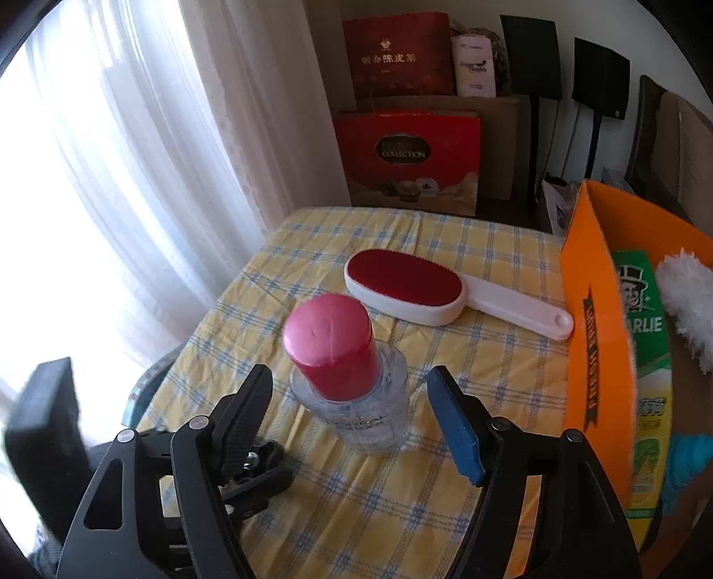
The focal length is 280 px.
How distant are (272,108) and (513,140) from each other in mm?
509

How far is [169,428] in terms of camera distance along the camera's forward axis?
191mm

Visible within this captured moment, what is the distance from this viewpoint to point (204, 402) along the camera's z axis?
0.670 feet

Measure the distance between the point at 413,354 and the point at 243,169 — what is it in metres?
0.30

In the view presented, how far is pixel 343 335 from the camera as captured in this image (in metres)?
0.07

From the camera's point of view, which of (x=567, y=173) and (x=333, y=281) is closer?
(x=333, y=281)

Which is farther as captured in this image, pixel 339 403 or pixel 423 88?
pixel 423 88

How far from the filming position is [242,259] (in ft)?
1.49

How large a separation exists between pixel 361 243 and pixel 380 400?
0.22 meters

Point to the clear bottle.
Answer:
[357,410]

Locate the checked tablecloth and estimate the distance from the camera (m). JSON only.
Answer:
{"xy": [401, 499], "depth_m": 0.132}

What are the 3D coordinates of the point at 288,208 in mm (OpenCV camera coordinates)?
(-96, -139, 414)

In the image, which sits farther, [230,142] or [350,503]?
[230,142]

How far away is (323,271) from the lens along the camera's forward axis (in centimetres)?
27.6

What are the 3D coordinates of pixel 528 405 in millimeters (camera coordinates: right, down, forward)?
(125, 76, 151)

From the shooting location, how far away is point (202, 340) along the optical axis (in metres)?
0.25

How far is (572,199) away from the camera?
455 millimetres

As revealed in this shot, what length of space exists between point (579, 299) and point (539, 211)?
500 mm

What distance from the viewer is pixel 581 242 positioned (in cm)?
15.6
